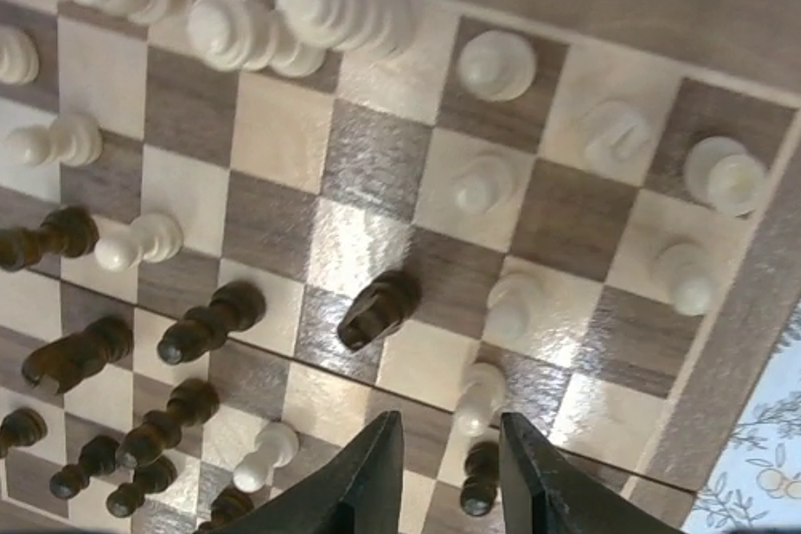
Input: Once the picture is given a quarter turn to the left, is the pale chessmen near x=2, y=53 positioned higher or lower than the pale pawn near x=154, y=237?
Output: Lower
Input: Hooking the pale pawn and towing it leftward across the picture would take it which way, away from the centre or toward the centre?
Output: Away from the centre
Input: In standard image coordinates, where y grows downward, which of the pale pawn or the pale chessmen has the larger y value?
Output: The pale pawn
